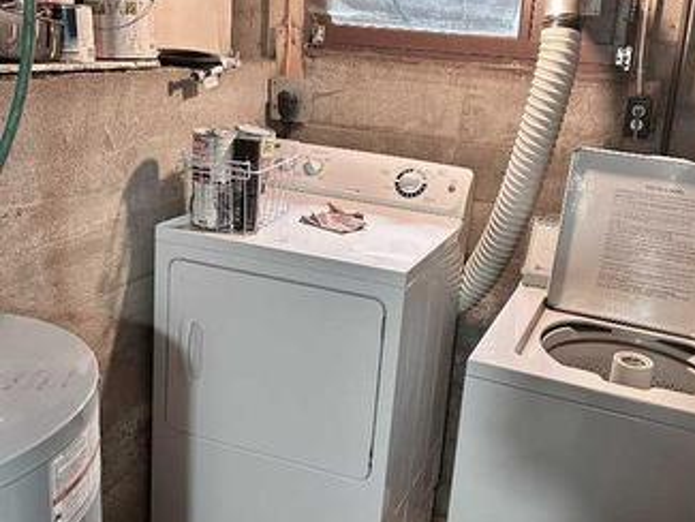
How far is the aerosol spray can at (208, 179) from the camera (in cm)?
200.2
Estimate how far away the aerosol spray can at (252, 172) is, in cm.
200.8
